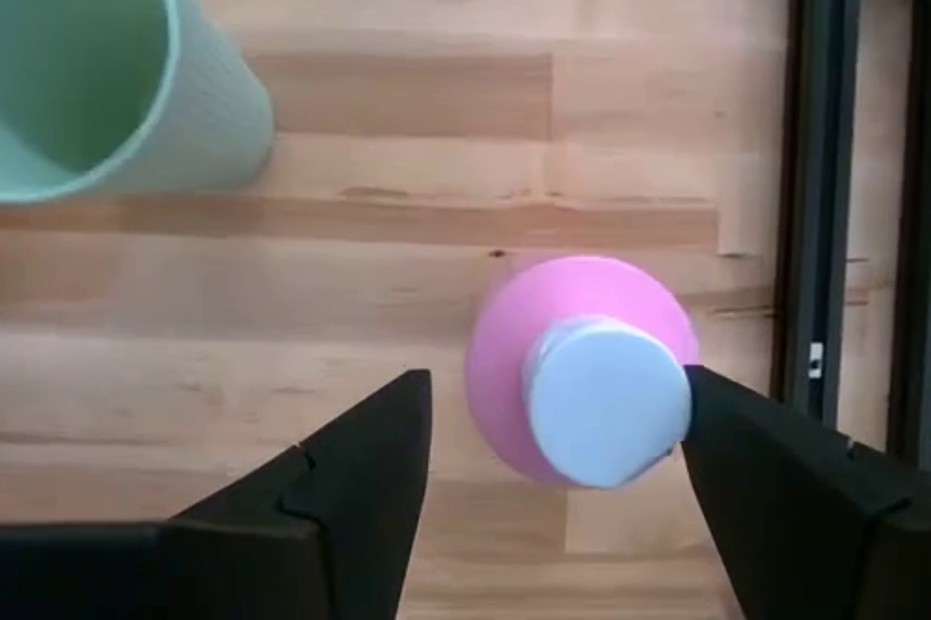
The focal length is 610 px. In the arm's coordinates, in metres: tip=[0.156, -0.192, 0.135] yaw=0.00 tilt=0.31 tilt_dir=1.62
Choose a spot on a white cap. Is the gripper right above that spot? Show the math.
White cap: pixel (609, 406)
Where the gripper would land: (566, 386)
Gap right in the image ≈ 0.006 m
Gap up in the image ≈ 0.000 m
Image right, in the arm's axes = (cos(yaw), sin(yaw)) = (cos(0.00), sin(0.00)) = (1.000, 0.000)
Image up, in the arm's axes = (-sin(yaw), cos(yaw)) = (0.000, 1.000)
Move = gap right × image right + gap up × image up = 0.006 × (1.000, 0.000) + 0.000 × (0.000, 1.000) = (0.006, 0.000) m
Target = tip + move = (0.156, -0.192) + (0.006, 0.000) = (0.162, -0.192) m
Distance to move = √(0.006² + 0.000²) = 0.006 m
Lined up (within 0.02 m)? 0.006 < 0.02, so yes
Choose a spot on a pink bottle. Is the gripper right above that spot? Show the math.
Pink bottle: pixel (583, 343)
Where the gripper would land: (566, 386)
Gap right in the image ≈ 0.002 m
Gap up in the image ≈ 0.010 m
Image right, in the arm's axes = (cos(yaw), sin(yaw)) = (cos(0.00), sin(0.00)) = (1.000, 0.000)
Image up, in the arm's axes = (-sin(yaw), cos(yaw)) = (0.000, 1.000)
Move = gap right × image right + gap up × image up = 0.002 × (1.000, 0.000) + 0.010 × (0.000, 1.000) = (0.002, 0.010) m
Target = tip + move = (0.156, -0.192) + (0.002, 0.010) = (0.158, -0.182) m
Distance to move = √(0.002² + 0.010²) = 0.010 m
Lined up (within 0.02 m)? 0.010 < 0.02, so yes
